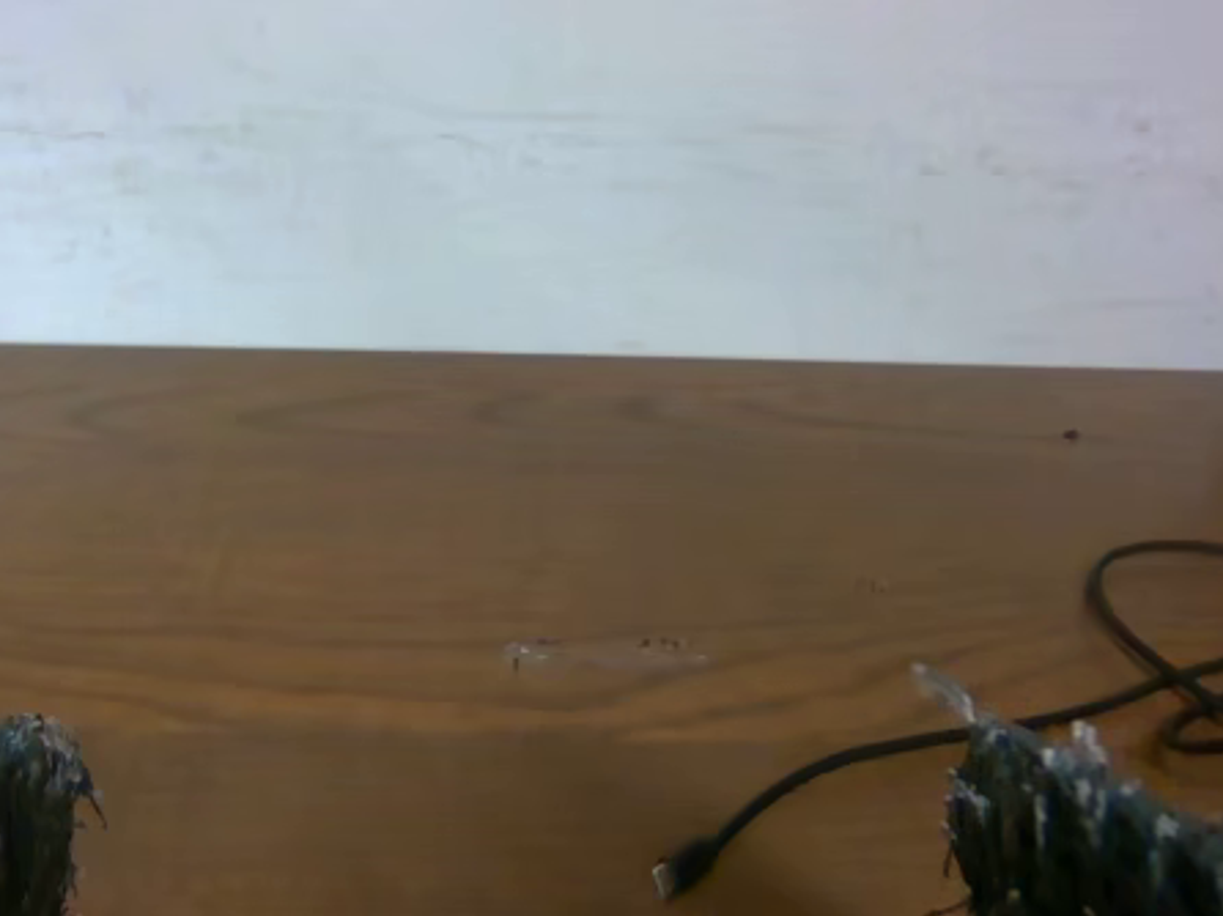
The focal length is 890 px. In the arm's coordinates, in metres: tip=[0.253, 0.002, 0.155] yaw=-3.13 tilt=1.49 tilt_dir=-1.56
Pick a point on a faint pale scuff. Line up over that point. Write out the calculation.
Faint pale scuff: at (596, 654)
Going straight down, the gripper lands: below the image
Offset right in the image ≈ 0.042 m
Offset up in the image ≈ 0.217 m
Image right, in the arm's axes = (cos(yaw), sin(yaw)) = (cos(-3.13), sin(-3.13)) = (-1.000, -0.012)
Image up, in the arm's axes = (-sin(yaw), cos(yaw)) = (0.012, -1.000)
Move = offset right × image right + offset up × image up = 0.042 × (-1.000, -0.012) + 0.217 × (0.012, -1.000) = (-0.039, -0.218) m
New position = tip + move = (0.253, 0.002) + (-0.039, -0.218) = (0.214, -0.216) m
Distance to move = √((-0.039)² + (-0.218)²) = 0.221 m
Lined up already (within 0.02 m)? 0.221 ≥ 0.02, so no
